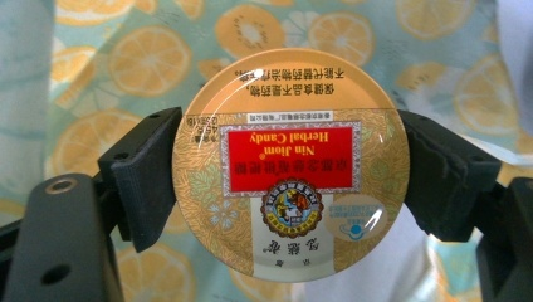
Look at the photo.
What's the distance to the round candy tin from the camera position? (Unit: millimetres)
Roughly 76 millimetres.
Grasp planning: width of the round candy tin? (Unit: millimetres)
Close to 68 millimetres.
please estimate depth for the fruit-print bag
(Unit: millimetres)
171 millimetres from the camera.
